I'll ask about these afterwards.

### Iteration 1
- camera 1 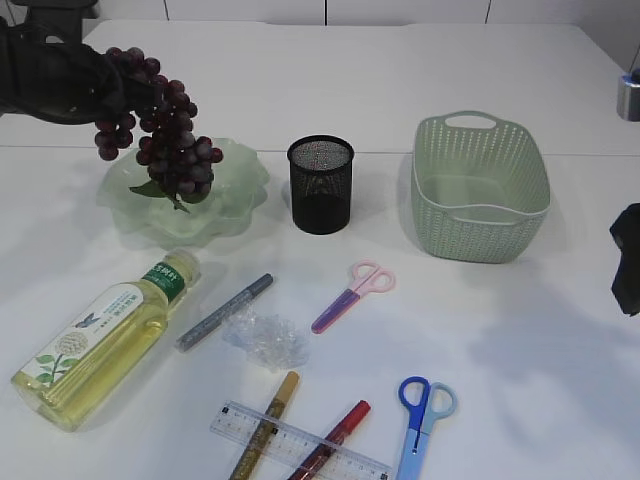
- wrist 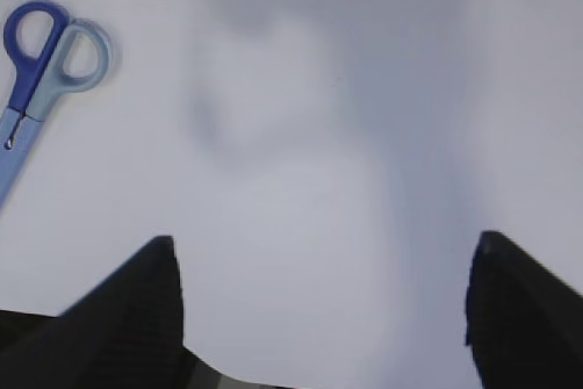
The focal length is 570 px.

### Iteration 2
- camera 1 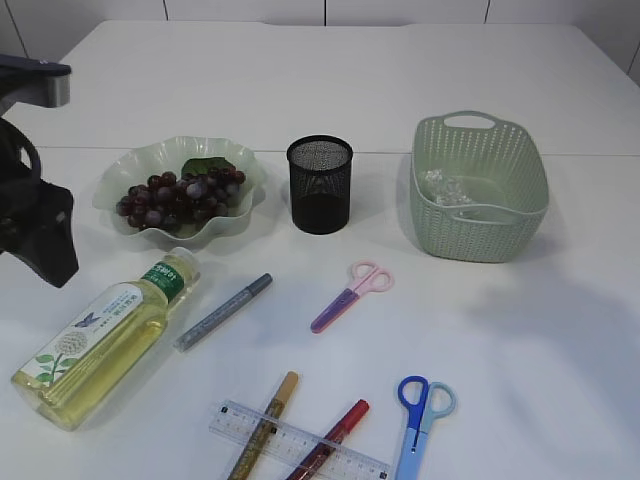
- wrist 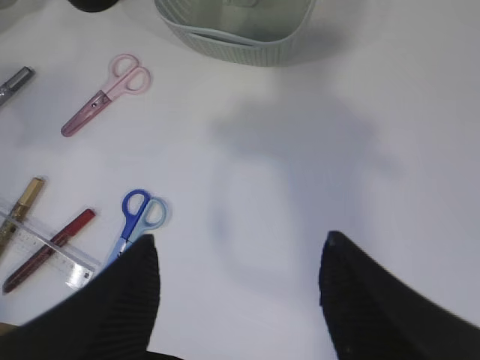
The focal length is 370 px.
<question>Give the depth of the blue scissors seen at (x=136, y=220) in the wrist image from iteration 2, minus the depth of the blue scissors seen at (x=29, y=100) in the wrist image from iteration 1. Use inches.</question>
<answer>4.8 in</answer>
